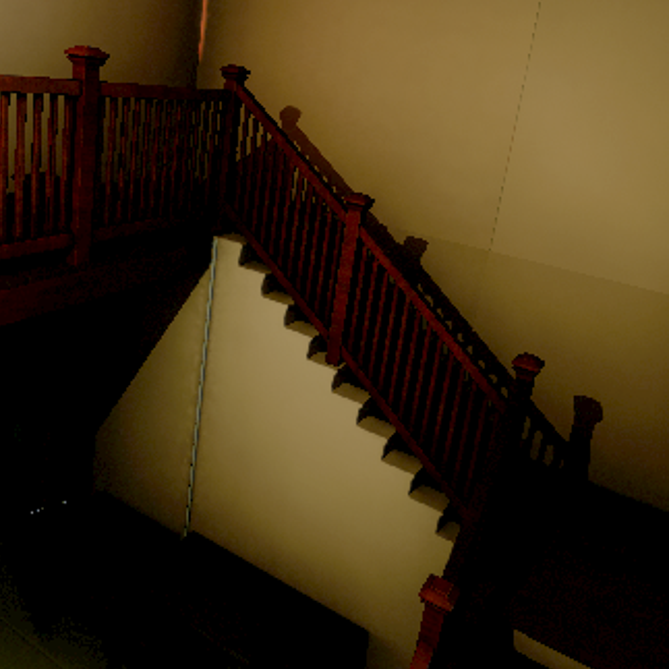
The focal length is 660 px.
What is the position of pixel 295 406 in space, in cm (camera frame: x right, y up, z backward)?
(-26, -42, -431)

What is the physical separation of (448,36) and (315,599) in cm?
399

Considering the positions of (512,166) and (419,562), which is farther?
(512,166)

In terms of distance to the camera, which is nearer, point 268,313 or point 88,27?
point 268,313

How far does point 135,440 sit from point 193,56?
3.33 m

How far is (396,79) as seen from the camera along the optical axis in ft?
16.1

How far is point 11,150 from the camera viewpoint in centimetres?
433

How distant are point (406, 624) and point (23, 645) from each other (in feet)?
8.87

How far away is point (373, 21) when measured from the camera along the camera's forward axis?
484 centimetres

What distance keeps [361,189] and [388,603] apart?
9.63ft

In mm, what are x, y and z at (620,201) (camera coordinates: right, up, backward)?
(1892, 916, -4465)

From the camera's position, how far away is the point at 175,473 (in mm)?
4983

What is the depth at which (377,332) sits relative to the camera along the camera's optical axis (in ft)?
13.0

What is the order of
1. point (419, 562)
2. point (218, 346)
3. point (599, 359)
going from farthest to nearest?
point (599, 359) > point (218, 346) > point (419, 562)

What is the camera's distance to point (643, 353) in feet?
15.4

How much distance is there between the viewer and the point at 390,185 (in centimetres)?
517

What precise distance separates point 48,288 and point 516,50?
3.45m

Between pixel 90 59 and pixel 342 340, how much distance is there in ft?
7.01

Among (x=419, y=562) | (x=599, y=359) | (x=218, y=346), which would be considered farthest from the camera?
(x=599, y=359)

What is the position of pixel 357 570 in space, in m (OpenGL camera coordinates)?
(0.12, -1.41, -4.42)

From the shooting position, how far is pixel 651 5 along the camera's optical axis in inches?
159

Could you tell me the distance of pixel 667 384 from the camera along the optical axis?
4685 millimetres
